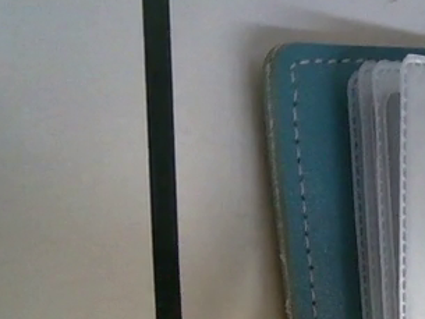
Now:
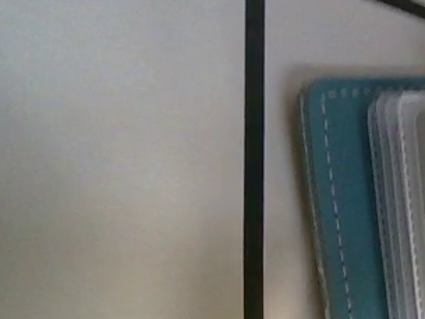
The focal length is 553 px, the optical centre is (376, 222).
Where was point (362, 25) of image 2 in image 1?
out of view
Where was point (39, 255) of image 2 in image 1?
out of view
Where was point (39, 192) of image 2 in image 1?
out of view
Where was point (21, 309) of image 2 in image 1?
out of view
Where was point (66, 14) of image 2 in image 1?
out of view
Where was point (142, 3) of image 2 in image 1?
out of view
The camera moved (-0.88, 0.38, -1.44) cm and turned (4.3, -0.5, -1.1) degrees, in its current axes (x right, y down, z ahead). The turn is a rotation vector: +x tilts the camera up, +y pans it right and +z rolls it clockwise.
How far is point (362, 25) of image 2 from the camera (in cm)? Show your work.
Same point in image 1: out of view, so can't triangulate
Estimated depth ~ 11.0 cm
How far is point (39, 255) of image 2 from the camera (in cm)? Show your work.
Same point in image 1: out of view, so can't triangulate
Estimated depth ~ 7.1 cm
